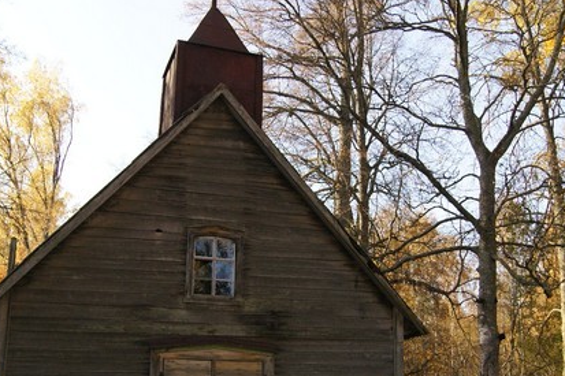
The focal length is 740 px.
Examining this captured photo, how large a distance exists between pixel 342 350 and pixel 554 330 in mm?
16466

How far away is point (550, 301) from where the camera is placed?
30302mm

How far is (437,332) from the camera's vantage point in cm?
3372

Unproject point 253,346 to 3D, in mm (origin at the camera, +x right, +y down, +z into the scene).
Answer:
(-519, 2869, 13209)

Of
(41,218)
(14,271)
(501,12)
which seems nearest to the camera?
(14,271)

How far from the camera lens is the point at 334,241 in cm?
1429

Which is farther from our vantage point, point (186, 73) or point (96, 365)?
point (186, 73)

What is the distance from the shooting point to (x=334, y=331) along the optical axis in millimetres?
13822

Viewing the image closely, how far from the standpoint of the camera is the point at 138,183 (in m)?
13.4

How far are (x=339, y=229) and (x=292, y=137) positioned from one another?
828 centimetres

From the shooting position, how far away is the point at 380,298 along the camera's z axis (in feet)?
46.8

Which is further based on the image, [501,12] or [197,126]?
[501,12]

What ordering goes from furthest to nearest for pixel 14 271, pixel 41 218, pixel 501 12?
pixel 41 218, pixel 501 12, pixel 14 271

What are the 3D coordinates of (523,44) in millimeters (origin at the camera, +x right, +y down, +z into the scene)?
(5632, -3351, 17328)

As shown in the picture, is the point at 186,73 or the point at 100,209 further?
the point at 186,73

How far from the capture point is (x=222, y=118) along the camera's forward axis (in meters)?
14.2

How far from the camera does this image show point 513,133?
1699 cm

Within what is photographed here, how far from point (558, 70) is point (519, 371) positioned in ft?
52.9

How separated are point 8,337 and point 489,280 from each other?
9.96 meters

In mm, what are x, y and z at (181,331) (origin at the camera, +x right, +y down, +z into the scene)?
(-1797, 2553, 13011)

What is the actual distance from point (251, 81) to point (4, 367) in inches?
301

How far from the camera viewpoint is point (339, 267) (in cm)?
1419

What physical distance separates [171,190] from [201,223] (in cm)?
81
